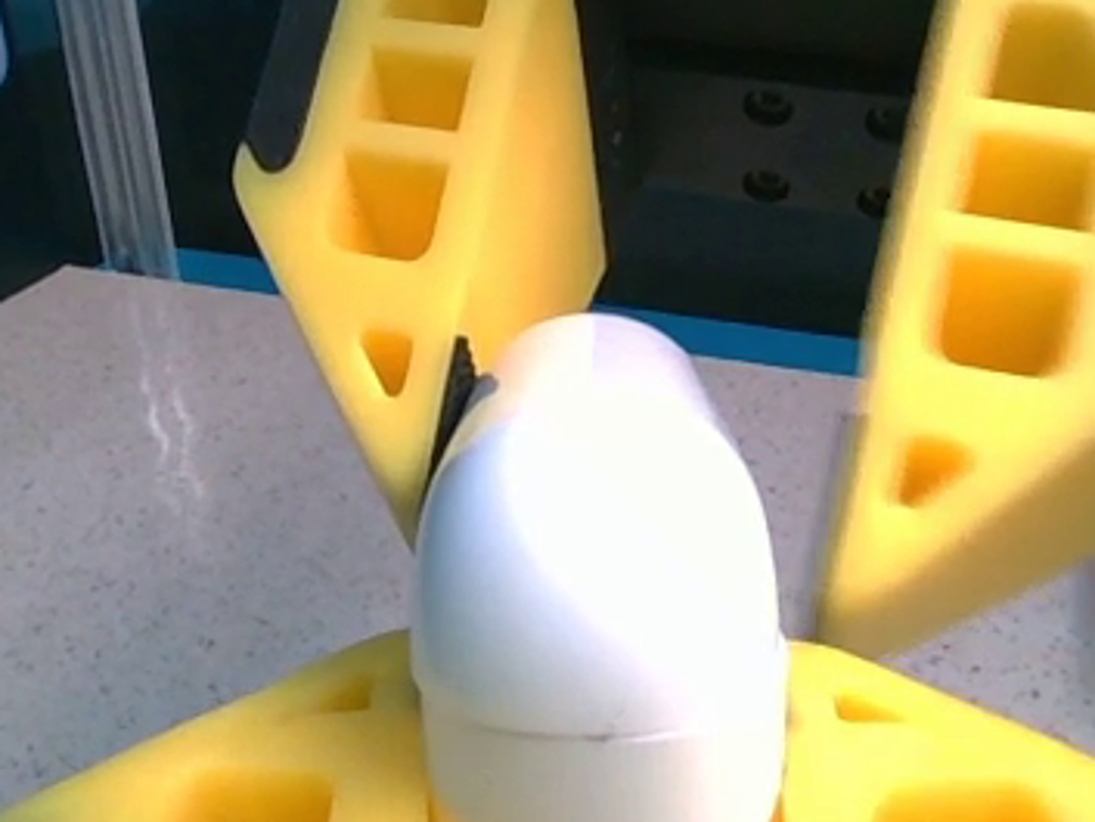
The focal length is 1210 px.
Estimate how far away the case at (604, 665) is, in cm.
6.6
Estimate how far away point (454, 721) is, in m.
0.063
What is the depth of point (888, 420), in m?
0.095
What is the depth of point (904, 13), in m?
0.146
